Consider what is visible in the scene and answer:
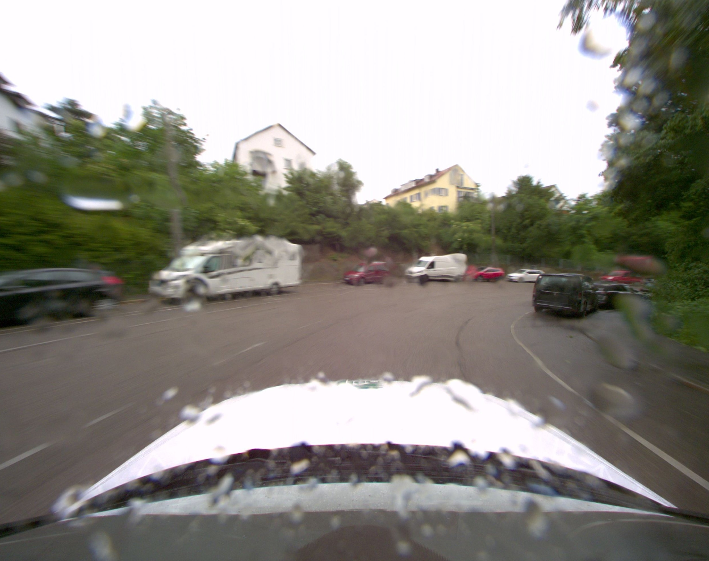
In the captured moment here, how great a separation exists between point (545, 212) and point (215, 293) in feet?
126

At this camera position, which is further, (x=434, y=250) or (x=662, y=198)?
(x=434, y=250)

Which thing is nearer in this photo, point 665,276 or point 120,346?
point 120,346

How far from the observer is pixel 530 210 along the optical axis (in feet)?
112

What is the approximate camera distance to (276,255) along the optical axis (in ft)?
48.9

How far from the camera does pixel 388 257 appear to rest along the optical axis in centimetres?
3064

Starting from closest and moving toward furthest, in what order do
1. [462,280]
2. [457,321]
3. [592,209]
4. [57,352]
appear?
1. [57,352]
2. [457,321]
3. [462,280]
4. [592,209]

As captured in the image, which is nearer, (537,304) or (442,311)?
(442,311)

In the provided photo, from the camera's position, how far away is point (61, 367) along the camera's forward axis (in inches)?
171

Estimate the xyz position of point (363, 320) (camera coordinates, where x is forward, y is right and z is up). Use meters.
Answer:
(8.77, 0.27, -1.25)

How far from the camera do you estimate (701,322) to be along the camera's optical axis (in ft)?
22.5

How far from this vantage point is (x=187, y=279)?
1103 centimetres

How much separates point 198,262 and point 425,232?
81.7ft

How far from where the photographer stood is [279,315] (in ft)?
30.3

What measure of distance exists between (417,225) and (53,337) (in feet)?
106

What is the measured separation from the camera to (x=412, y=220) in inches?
1307

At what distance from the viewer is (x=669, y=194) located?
14.2 m

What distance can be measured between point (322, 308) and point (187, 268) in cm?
572

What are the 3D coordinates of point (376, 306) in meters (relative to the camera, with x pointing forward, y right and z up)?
(11.73, 0.92, -1.10)

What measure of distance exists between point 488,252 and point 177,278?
35.4 metres

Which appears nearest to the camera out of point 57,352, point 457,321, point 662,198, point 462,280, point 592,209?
point 57,352

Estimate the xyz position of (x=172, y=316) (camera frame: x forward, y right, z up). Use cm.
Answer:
(887, -582, -112)

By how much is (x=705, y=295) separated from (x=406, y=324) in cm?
1082
